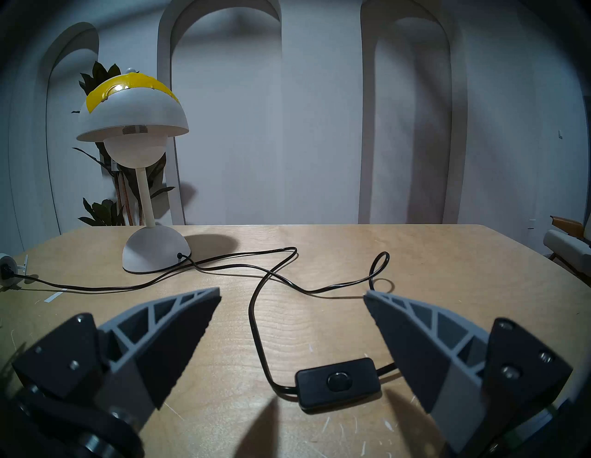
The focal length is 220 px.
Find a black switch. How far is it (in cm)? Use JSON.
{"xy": [337, 382], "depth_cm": 14.9}
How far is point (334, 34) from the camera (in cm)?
124.2
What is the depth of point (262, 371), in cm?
17.8
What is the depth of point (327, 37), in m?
1.25
